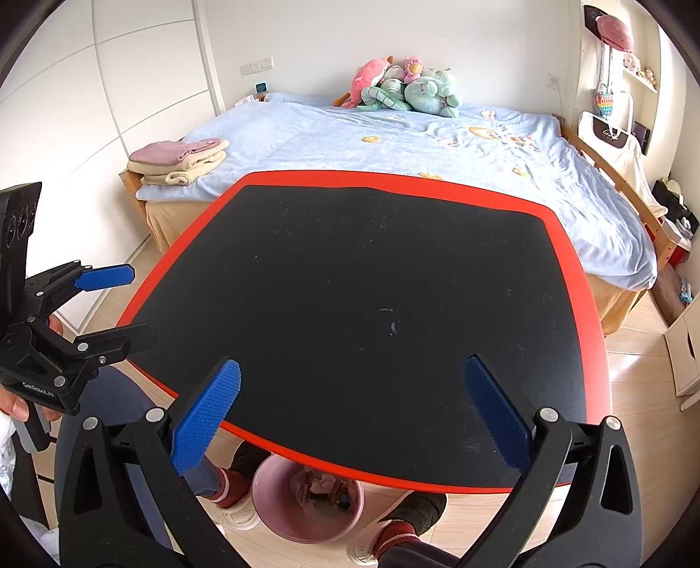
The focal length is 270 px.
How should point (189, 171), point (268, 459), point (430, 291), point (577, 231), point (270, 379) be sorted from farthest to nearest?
point (189, 171), point (577, 231), point (268, 459), point (430, 291), point (270, 379)

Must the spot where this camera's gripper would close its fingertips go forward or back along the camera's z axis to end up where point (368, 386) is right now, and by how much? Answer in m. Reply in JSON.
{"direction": "forward", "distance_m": 0.124}

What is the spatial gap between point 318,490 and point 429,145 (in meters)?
1.068

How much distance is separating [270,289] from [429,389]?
233mm

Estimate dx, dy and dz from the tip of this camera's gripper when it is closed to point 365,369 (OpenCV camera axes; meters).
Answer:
(0.014, 0.052, 0.137)

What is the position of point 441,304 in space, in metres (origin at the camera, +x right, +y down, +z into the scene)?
(0.109, 0.026, 0.310)

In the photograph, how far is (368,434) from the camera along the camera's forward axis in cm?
22.1

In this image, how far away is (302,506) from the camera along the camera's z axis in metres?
0.476

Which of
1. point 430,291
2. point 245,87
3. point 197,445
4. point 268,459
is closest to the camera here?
point 197,445

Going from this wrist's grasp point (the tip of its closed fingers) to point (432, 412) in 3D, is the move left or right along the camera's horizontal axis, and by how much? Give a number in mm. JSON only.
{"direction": "right", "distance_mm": 78}

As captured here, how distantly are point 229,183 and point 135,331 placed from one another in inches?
26.57

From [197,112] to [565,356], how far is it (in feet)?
7.186

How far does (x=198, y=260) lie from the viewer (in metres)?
0.403

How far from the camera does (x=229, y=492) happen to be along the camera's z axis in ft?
1.260

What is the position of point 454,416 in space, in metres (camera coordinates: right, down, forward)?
(0.100, 0.128, 0.222)

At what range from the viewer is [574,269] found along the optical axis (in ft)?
1.064

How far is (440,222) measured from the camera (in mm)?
415

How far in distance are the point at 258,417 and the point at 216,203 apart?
1.556 feet

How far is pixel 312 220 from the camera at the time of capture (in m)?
0.439

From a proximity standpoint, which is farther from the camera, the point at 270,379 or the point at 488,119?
the point at 488,119

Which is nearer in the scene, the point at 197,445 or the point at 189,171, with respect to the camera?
the point at 197,445

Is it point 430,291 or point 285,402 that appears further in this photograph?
point 430,291

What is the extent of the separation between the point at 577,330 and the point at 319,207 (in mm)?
457

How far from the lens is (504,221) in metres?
0.409

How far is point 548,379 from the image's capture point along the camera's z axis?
22.7 centimetres

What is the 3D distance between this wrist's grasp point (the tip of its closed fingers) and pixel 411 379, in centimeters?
15.1

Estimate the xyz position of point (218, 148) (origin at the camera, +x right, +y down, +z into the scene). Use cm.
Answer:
(-47.2, -48.2, 79.3)
